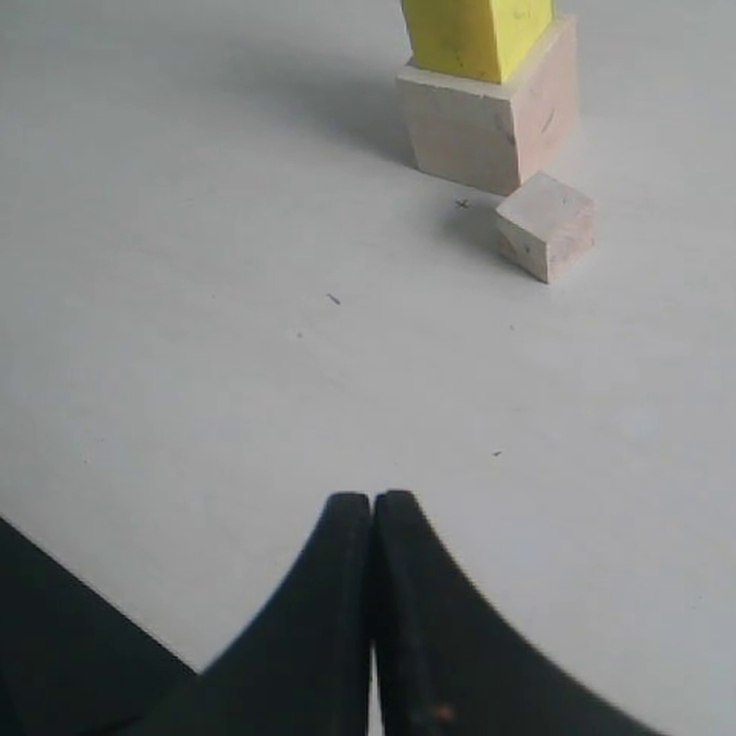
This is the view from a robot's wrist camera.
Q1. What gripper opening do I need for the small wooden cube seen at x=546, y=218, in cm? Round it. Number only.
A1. 5

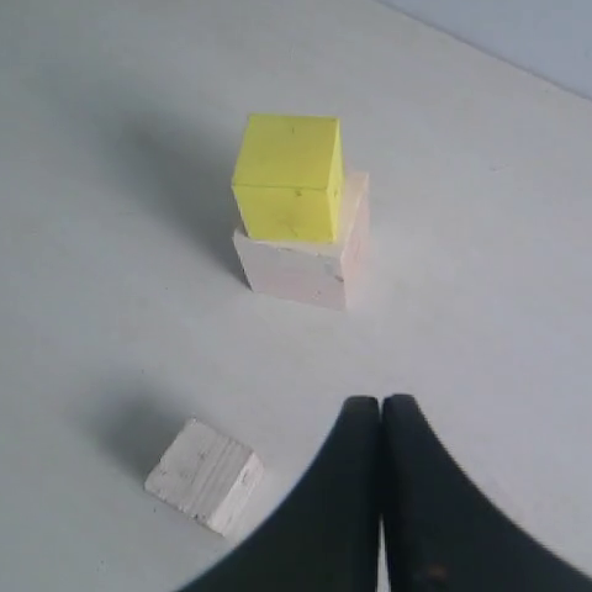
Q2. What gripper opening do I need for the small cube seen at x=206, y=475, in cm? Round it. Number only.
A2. 6

